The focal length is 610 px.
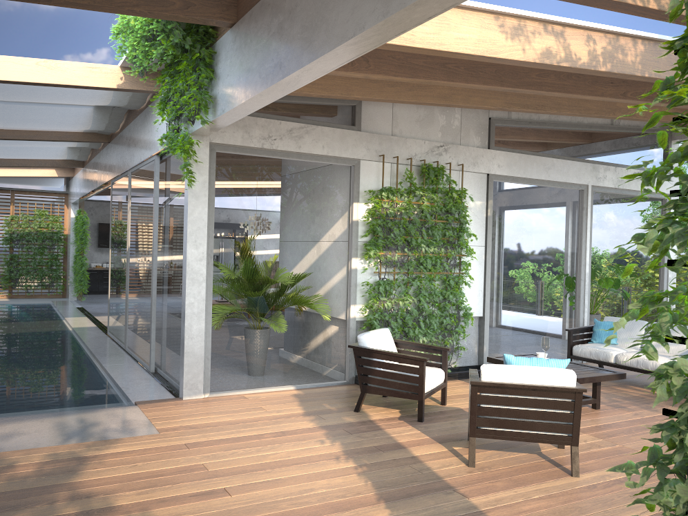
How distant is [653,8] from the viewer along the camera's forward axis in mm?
4179

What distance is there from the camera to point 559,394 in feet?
14.3

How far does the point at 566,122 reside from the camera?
8.88 m

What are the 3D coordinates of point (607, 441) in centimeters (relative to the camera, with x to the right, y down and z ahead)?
(226, 157, 526)

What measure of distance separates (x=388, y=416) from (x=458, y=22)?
11.7 feet

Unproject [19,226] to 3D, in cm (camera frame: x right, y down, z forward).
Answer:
(-919, -88, 1730)

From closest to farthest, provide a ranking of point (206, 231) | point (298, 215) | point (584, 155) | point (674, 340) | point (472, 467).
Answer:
point (674, 340) → point (472, 467) → point (206, 231) → point (298, 215) → point (584, 155)

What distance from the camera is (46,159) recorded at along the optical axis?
14308 mm

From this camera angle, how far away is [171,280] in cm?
716

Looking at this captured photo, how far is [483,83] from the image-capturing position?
20.7 ft

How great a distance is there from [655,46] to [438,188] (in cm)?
274

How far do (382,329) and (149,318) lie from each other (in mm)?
3194

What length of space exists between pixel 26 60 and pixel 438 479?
6006mm

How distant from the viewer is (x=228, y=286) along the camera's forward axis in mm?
6512

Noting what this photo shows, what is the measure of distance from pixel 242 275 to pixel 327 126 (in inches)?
77.0

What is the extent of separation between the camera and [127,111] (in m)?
9.56

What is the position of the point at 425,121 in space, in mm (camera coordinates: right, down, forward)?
(1026, -1707, 7687)

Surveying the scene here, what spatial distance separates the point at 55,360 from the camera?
8.64 meters

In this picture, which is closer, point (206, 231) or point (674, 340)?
point (674, 340)

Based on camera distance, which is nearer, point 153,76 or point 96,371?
point 153,76

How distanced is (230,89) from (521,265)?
5.10m

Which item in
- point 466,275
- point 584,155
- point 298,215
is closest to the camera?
point 298,215

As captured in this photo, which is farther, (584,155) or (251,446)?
(584,155)
